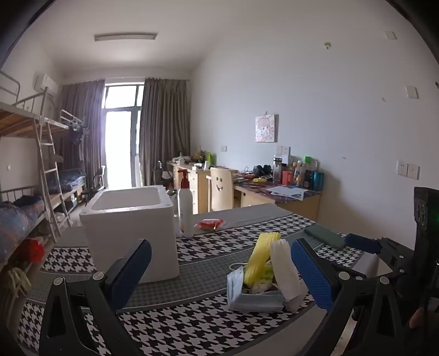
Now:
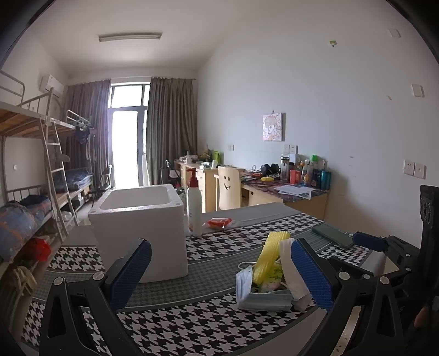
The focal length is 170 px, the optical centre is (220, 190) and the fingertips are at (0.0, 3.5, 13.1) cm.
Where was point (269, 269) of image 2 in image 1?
[259, 270]
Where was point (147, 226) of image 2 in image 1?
[139, 227]
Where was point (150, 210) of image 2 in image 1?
[141, 211]
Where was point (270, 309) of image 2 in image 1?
[262, 310]
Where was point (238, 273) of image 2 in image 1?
[229, 274]
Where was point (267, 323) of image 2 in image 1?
[259, 324]
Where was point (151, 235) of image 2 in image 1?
[145, 236]
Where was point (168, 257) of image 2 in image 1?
[160, 258]
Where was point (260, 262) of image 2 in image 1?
[251, 263]
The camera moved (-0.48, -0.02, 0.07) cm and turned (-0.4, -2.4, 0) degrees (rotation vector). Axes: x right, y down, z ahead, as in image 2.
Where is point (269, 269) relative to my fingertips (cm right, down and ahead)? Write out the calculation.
Match in image 1: (259, 270)
Lens distortion: too large to triangulate
Depth by eye ≈ 26.7 cm
Right of the camera ≈ 8.5 cm
Down from the camera ≈ 13.8 cm
From the fingertips = (right, down, depth) - fingertips = (8.5, 13.8, 26.7) - (0.0, 3.5, 13.1) = (8.5, 10.3, 13.6) cm
Between the fingers? no
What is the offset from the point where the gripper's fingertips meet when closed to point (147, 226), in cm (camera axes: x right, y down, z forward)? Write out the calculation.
Match in image 1: (139, 227)
Lens distortion: too large to triangulate
Depth by eye ≈ 25.9 cm
Right of the camera ≈ -12.1 cm
Down from the camera ≈ 5.9 cm
From the fingertips = (right, down, depth) - fingertips = (-12.1, 5.9, 25.9) - (0.0, 3.5, 13.1) = (-12.1, 2.4, 12.8) cm
Between the fingers? no
